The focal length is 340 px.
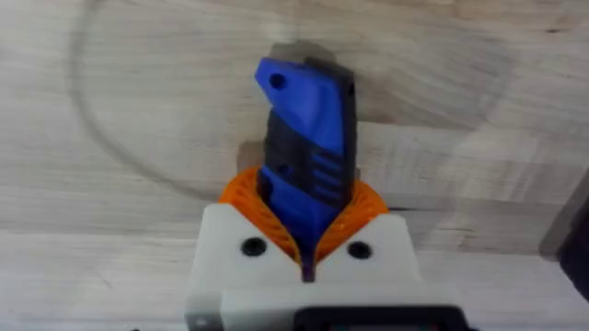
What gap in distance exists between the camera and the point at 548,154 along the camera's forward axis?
0.204m

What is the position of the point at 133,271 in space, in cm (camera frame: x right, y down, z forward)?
(-11.2, 7.6, 22.9)

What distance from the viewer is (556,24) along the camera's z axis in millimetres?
167

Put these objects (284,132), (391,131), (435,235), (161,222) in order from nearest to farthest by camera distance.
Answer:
(284,132), (391,131), (161,222), (435,235)

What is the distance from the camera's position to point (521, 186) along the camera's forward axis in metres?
0.214

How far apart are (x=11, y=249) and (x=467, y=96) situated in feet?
0.952

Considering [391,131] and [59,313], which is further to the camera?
[59,313]

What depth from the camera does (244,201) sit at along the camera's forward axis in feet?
0.537

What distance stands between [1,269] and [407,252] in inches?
10.06

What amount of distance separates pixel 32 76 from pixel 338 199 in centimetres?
15.9

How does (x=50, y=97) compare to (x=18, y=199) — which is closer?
(x=50, y=97)

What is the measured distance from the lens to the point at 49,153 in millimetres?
183

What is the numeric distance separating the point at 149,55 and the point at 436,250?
0.712ft

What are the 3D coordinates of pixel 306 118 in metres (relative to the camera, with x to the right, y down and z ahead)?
(0.004, -0.019, 0.148)

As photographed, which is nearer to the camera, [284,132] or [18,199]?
[284,132]

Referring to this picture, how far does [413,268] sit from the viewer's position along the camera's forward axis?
133mm

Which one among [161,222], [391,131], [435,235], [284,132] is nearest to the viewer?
[284,132]

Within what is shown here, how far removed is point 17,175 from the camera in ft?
0.616

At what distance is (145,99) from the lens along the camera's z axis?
0.172 meters

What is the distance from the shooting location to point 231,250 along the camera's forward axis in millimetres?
134

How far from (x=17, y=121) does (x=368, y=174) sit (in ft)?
0.628

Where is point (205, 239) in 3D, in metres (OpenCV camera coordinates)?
(-0.038, 0.033, 0.139)

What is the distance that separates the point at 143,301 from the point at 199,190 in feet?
0.356
